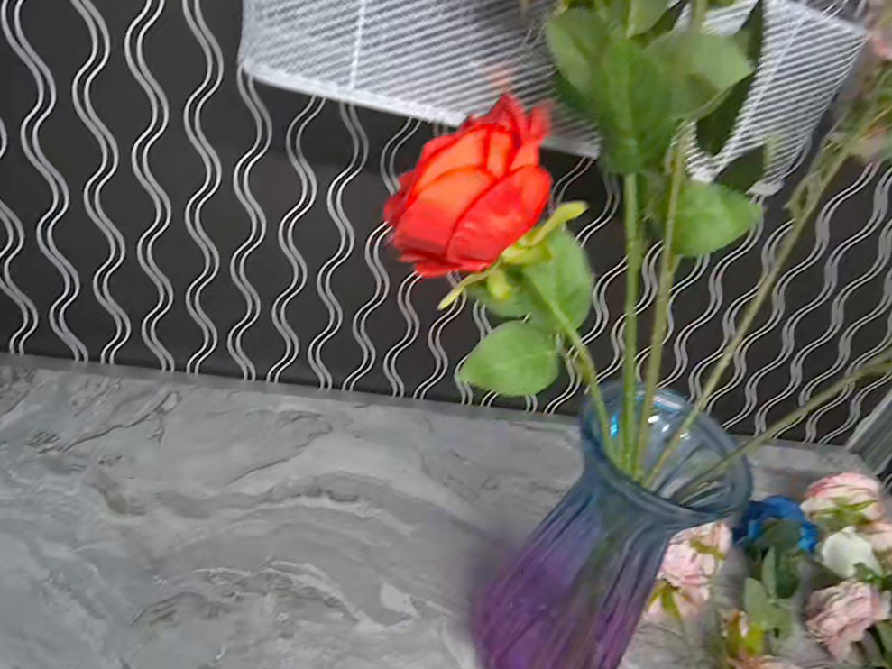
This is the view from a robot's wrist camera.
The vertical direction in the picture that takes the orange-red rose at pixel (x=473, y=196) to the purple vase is down.
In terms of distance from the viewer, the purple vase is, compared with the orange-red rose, farther.
